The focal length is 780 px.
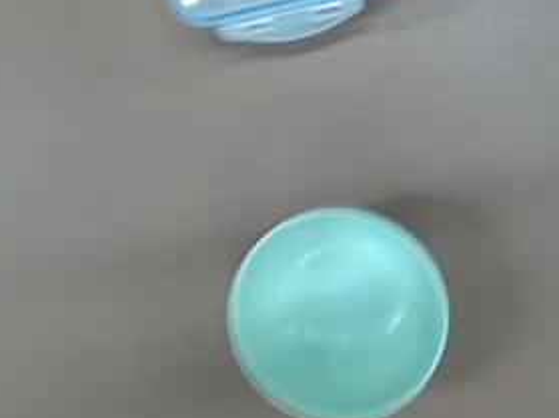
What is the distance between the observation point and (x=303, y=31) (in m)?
0.46

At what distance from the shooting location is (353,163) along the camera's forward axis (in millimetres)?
510

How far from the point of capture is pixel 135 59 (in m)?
0.53

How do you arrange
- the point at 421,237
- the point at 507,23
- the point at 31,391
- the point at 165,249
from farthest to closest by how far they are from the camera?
the point at 31,391
the point at 165,249
the point at 421,237
the point at 507,23

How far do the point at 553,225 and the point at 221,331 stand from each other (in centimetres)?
23.6

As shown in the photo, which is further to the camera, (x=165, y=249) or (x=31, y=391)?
(x=31, y=391)

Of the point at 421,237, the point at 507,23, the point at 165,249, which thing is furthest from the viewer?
the point at 165,249

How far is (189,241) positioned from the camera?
541mm

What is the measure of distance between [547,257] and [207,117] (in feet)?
0.80

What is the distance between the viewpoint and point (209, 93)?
0.52 metres

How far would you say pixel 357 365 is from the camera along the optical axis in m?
0.51

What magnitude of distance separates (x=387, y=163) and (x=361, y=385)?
146mm

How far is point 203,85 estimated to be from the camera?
522 mm

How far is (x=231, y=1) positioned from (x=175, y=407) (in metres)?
0.29

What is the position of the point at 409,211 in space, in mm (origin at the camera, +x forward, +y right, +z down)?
(506, 86, 1)

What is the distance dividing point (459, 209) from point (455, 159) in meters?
0.03

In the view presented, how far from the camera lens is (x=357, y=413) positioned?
491 millimetres

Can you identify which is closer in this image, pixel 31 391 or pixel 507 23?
pixel 507 23

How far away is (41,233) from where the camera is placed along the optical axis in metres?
0.56

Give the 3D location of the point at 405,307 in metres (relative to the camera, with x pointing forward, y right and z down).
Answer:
(0.495, 0.082, 0.063)

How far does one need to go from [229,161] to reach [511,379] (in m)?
0.24

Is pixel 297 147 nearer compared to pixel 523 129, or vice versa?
pixel 523 129

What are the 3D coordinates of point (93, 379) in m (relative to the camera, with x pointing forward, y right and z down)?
(0.571, -0.131, 0.121)
